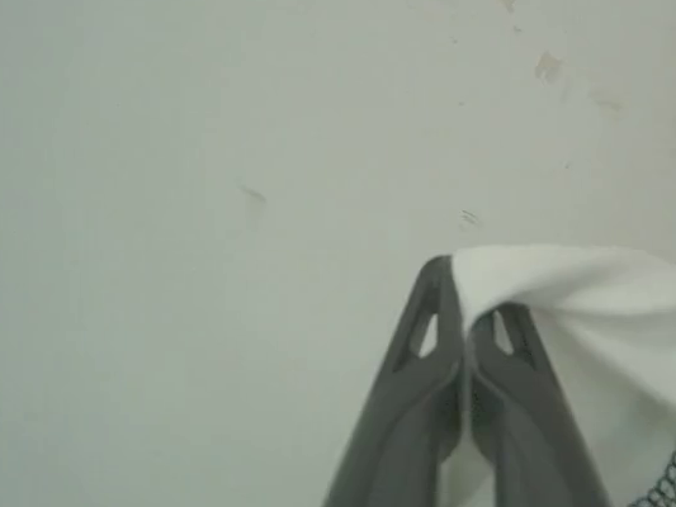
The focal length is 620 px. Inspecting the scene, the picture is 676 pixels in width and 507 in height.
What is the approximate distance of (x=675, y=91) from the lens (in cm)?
36.4

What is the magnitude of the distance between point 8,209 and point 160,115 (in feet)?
0.277

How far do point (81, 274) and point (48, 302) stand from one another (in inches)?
0.82

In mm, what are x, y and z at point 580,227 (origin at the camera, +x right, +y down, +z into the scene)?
(151, -15, 376)

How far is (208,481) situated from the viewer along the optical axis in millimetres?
384

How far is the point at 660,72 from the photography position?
0.363 m

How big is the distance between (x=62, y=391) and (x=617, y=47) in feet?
1.218

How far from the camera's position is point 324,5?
35.7 centimetres

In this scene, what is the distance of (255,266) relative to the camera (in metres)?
0.367

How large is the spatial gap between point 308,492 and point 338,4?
0.281 m

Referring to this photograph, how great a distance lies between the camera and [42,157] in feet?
1.155

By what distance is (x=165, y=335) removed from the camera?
0.370 metres

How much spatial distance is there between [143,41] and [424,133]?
158mm

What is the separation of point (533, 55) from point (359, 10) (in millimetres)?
108

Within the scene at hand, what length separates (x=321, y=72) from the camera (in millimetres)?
362

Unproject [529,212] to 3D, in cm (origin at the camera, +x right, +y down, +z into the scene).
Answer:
(11.6, -2.4, 37.3)

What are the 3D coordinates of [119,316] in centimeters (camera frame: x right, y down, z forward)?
(-11.1, 3.1, 36.7)

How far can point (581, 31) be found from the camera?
36.1 centimetres
